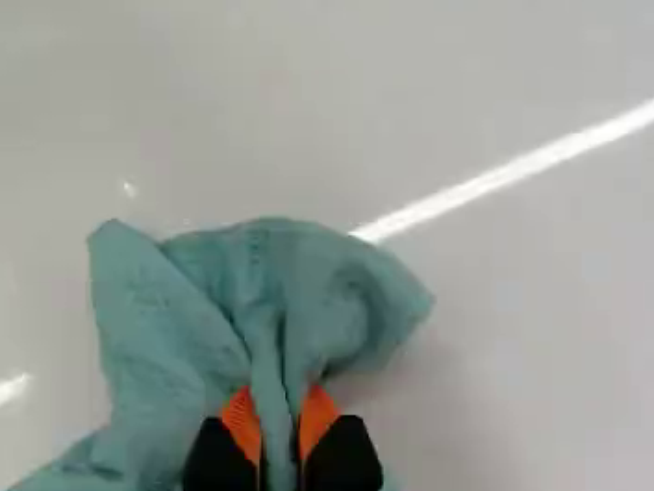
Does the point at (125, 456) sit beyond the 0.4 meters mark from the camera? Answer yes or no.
No.
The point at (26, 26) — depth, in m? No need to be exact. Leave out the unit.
0.31
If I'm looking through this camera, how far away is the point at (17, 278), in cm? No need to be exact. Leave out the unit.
23
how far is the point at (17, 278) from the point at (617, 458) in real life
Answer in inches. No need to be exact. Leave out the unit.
12
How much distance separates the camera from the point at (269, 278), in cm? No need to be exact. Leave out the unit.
19
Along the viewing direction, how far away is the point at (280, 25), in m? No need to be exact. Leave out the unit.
0.31
